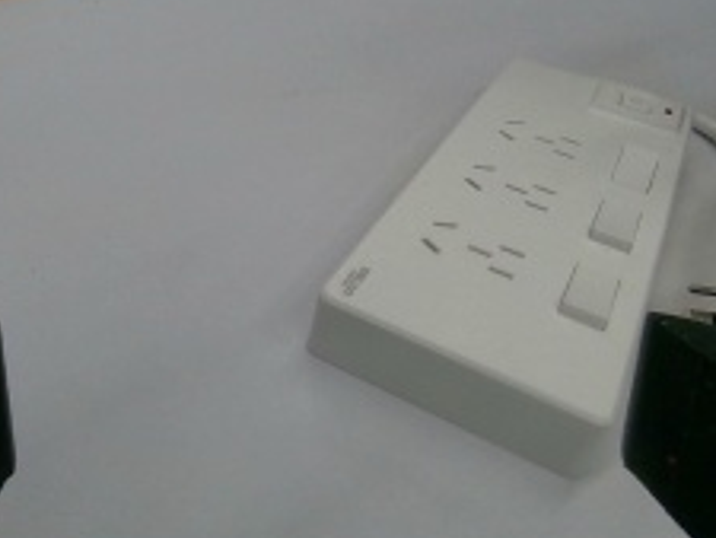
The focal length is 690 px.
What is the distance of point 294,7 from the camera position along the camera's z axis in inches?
17.09

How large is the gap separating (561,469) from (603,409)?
0.071 ft

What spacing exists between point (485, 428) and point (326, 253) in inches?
3.48

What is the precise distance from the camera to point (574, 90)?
339 millimetres

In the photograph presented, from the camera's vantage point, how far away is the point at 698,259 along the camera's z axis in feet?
0.96

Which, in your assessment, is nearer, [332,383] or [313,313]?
[332,383]

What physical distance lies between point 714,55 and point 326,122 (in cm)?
27.4

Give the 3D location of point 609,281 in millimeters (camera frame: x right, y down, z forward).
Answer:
(77, 4, 231)

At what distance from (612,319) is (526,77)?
0.16m

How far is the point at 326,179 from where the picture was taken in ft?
0.96

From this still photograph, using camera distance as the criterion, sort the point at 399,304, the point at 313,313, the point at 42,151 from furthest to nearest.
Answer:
1. the point at 42,151
2. the point at 313,313
3. the point at 399,304

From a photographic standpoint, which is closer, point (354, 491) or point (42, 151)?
point (354, 491)

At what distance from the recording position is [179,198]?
26.7cm

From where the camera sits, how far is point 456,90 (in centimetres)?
37.8

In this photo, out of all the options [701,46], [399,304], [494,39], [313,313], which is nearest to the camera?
[399,304]

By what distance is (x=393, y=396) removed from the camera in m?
0.21

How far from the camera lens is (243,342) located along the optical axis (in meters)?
0.21

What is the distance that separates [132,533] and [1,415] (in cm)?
9.3

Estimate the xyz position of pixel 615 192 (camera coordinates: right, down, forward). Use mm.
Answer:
(93, -28, 275)

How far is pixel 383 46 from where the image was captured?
408 millimetres

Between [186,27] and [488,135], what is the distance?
7.75 inches

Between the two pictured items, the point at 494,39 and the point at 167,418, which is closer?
the point at 167,418

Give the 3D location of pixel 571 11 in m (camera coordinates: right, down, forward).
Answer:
(0.138, -0.170, 0.495)
